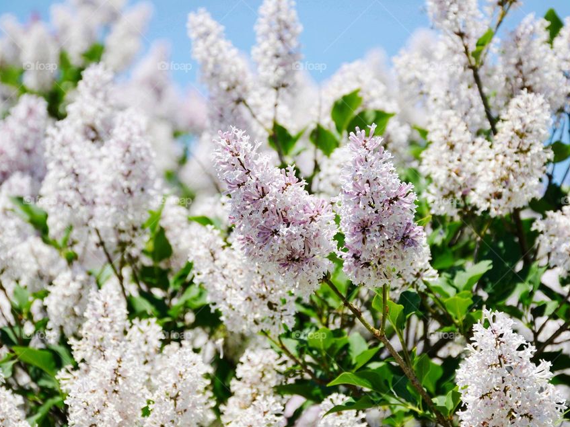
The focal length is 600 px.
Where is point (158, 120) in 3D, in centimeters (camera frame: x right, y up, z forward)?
(-122, 90, 580)

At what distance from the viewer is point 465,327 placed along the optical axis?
6.78ft

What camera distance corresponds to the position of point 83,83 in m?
3.53

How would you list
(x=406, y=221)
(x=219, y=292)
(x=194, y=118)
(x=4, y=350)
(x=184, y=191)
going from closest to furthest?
(x=406, y=221)
(x=219, y=292)
(x=4, y=350)
(x=184, y=191)
(x=194, y=118)

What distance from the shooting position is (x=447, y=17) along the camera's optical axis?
254cm

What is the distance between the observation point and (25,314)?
2926 millimetres

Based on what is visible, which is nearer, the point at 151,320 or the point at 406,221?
the point at 406,221

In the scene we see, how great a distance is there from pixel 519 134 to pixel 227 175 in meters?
1.21

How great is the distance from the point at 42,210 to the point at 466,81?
2.43 m

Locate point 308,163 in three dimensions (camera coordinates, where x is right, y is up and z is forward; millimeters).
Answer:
(166, 351, 4205)

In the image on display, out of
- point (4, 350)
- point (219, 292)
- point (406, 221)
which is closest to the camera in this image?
point (406, 221)

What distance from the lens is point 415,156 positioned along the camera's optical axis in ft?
10.5

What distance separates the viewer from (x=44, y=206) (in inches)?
124

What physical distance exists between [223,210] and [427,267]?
1.04m

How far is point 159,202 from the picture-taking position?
2.79 m

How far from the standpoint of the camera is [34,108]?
4395mm

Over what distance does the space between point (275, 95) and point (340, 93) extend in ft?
1.50

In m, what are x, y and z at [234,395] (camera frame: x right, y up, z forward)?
(-0.20, -0.74, 2.43)

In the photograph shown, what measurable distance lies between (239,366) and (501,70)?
1.76 m

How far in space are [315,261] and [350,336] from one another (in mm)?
1009

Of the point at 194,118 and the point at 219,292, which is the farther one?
the point at 194,118

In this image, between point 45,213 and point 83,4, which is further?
point 83,4

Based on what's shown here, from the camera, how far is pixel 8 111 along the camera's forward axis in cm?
551
